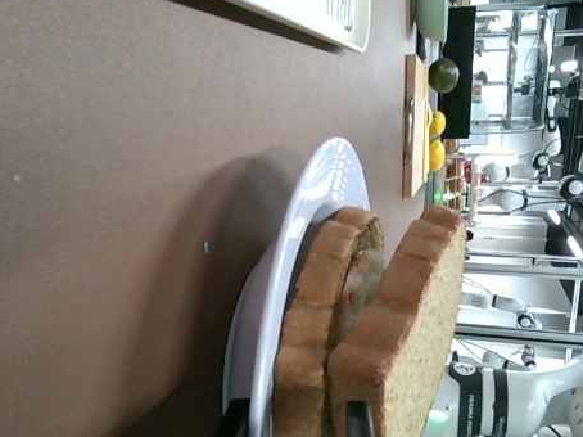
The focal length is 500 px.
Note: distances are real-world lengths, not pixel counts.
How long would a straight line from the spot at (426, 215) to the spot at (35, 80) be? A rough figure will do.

They're about 17 cm apart.

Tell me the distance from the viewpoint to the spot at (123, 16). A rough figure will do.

Maybe 14 cm.

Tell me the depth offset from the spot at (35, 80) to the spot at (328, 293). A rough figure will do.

Depth difference is 8 cm.

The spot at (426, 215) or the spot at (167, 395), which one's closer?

The spot at (167, 395) is closest.

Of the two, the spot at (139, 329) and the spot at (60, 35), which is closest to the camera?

The spot at (60, 35), I think.

